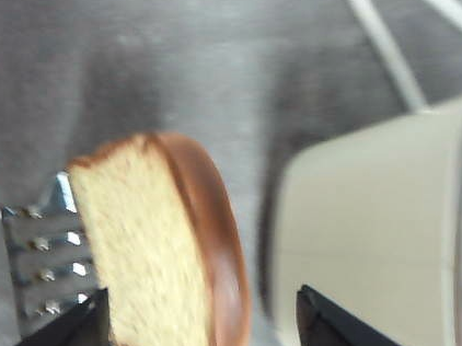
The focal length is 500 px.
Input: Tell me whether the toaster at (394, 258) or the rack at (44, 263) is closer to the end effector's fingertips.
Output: the toaster
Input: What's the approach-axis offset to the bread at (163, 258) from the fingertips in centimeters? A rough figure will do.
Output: ~7 cm
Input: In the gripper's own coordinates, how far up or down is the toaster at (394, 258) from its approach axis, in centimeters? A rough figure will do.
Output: down 2 cm
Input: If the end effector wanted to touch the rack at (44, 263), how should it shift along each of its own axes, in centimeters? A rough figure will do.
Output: left 10 cm / down 7 cm / forward 16 cm
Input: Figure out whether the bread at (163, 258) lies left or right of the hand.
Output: left
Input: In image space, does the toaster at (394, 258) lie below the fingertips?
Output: no
